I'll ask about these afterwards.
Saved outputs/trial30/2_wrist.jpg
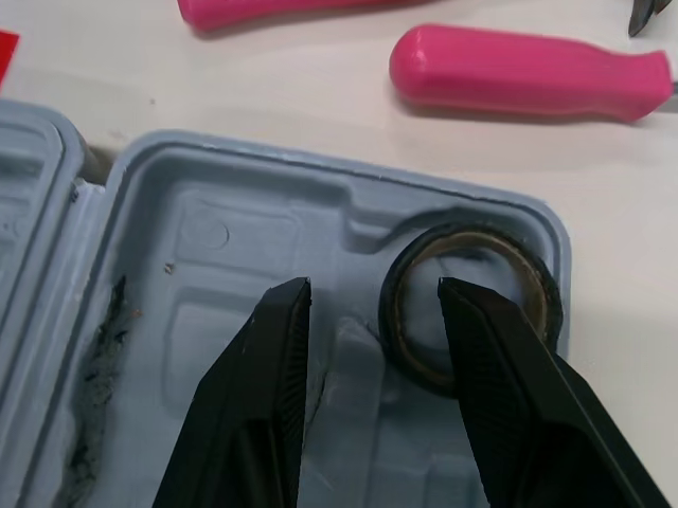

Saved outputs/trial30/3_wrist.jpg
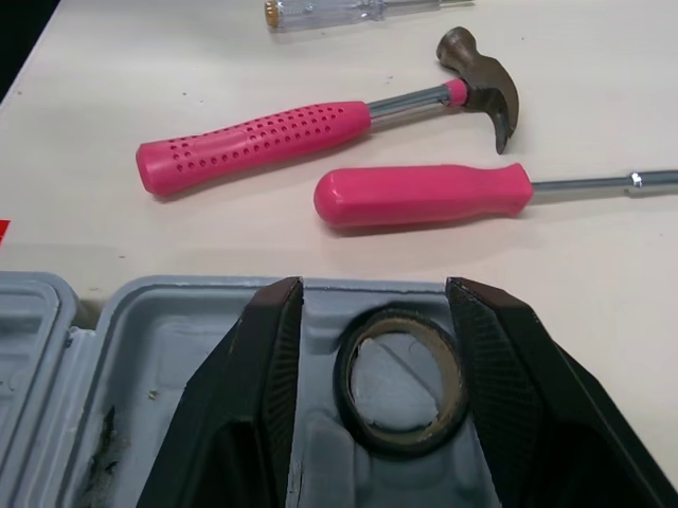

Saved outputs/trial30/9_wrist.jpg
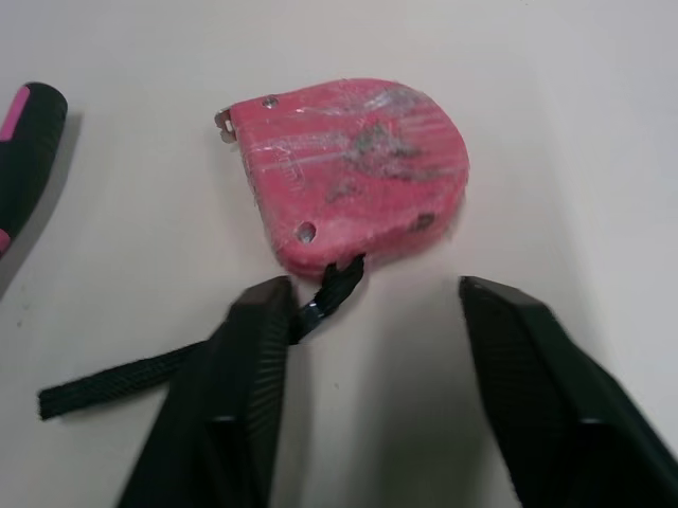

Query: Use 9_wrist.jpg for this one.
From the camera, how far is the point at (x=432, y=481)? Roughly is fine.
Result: It's roughly 9 cm from the lens.
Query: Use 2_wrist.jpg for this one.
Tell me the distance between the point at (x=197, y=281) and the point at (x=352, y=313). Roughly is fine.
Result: Somewhere around 4 cm.
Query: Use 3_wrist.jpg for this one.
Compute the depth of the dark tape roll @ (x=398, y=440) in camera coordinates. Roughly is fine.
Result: About 12 cm.
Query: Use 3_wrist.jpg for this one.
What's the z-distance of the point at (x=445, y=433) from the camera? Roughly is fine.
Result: 12 cm, roughly.
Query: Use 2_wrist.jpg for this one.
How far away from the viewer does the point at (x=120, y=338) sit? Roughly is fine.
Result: 11 cm from the camera.
